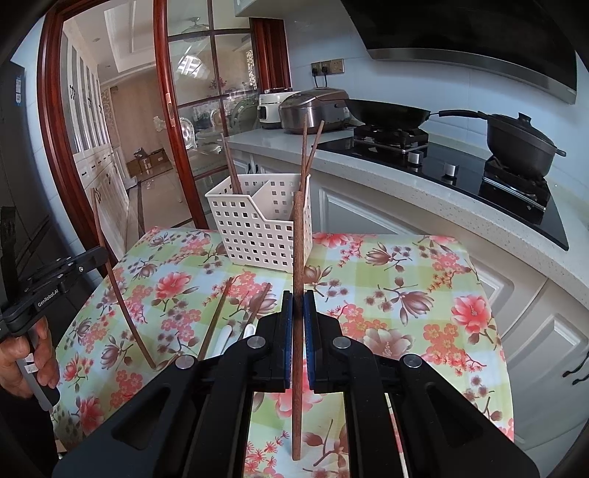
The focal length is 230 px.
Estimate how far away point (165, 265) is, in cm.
43.1
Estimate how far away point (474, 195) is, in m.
0.361
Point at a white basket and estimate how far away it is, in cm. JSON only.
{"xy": [254, 226], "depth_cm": 33.6}
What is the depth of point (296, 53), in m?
1.091
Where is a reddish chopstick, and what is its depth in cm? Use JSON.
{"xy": [299, 198], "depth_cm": 14.9}
